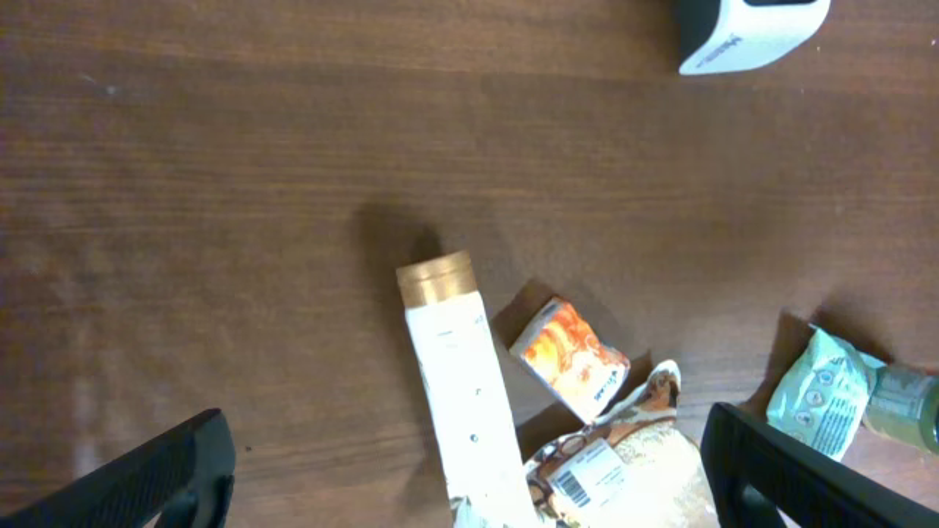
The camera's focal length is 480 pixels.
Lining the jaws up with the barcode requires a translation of 6.6 centimeters right and 20.2 centimeters down.
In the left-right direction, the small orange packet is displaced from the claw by 7.6 centimeters right.
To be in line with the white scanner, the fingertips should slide 18.2 centimeters right.
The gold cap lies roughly 18.9 centimeters from the fingertips.
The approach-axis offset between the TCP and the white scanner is 28.2 centimeters.
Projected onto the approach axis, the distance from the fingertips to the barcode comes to 15.2 centimeters.
